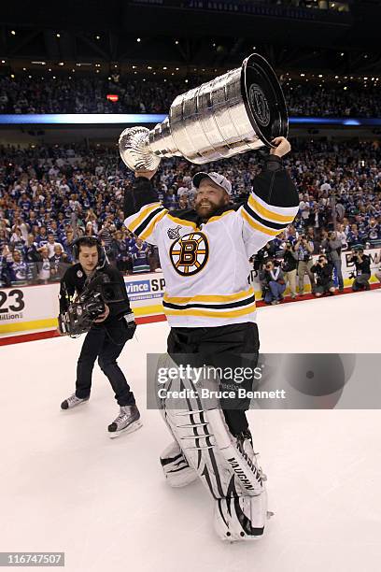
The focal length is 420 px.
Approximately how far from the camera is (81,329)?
10.9 ft

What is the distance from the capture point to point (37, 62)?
17.3 meters

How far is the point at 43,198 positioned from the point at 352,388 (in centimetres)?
1023

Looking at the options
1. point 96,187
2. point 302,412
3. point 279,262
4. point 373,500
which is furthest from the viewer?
point 96,187

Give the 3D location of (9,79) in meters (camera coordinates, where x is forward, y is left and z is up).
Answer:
(16.56, 7.06, 8.04)

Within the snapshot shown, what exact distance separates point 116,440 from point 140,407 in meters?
0.59

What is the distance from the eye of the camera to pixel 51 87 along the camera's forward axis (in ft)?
56.6

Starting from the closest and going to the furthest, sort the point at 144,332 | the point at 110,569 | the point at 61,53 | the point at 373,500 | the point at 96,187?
the point at 110,569 → the point at 373,500 → the point at 144,332 → the point at 96,187 → the point at 61,53

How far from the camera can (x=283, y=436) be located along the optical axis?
3020 mm

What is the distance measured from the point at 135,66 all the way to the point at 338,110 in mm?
10211

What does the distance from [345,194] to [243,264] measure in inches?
552

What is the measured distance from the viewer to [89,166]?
50.7ft

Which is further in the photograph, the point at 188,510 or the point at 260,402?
the point at 260,402

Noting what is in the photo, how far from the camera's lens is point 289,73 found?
69.3ft

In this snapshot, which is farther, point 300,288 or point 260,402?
point 300,288

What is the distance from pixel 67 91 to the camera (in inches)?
678

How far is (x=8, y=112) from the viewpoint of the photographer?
1539cm

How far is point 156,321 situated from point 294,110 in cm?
1665

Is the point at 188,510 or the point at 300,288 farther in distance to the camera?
the point at 300,288

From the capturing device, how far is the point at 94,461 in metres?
2.84

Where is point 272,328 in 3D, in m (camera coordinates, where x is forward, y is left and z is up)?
(6.12, -1.18, -0.61)

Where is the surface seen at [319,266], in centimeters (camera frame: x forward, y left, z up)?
(876, -267, 40)

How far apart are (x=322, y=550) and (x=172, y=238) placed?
1.59 m
